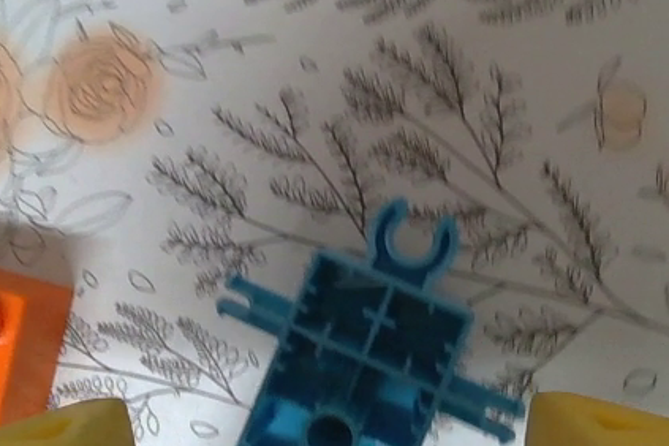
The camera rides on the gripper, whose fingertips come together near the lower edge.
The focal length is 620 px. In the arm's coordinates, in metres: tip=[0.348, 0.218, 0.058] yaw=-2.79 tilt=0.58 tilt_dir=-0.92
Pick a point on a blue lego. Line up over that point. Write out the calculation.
Blue lego: pixel (361, 375)
Spot straight below the gripper: (352, 391)
Offset right in the image ≈ 0.002 m
Offset up in the image ≈ 0.002 m
Image right, in the arm's axes = (cos(yaw), sin(yaw)) = (cos(-2.79), sin(-2.79)) = (-0.939, -0.344)
Image up, in the arm's axes = (-sin(yaw), cos(yaw)) = (0.344, -0.939)
Move = offset right × image right + offset up × image up = 0.002 × (-0.939, -0.344) + 0.002 × (0.344, -0.939) = (-0.001, -0.003) m
Goal = tip + move = (0.348, 0.218) + (-0.001, -0.003) = (0.347, 0.215) m
Distance to move = √((-0.001)² + (-0.003)²) = 0.003 m
Lined up before moving (within 0.02 m)? 0.003 < 0.02, so yes
